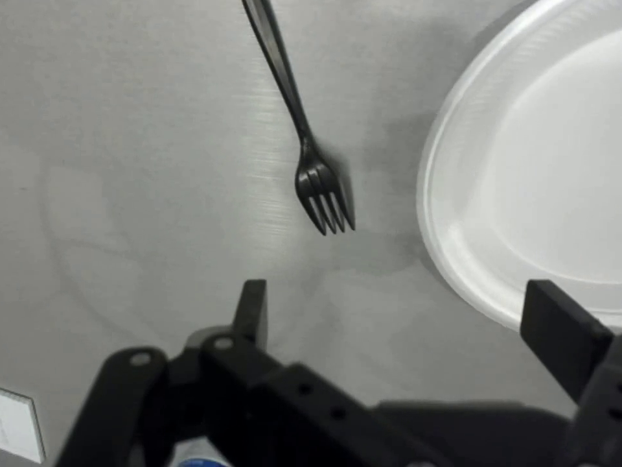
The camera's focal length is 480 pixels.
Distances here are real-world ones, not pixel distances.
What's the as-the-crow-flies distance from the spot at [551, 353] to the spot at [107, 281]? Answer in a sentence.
The distance from the spot at [551, 353] to the spot at [107, 281] is 354 mm.
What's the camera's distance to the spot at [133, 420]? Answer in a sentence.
The range from the camera to the spot at [133, 420] is 89 mm.
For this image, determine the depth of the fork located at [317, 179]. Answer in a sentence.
From where the picture was taken, the fork located at [317, 179] is about 294 mm away.
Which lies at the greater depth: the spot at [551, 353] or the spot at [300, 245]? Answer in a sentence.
Between the spot at [551, 353] and the spot at [300, 245], the one lying at greater depth is the spot at [300, 245].
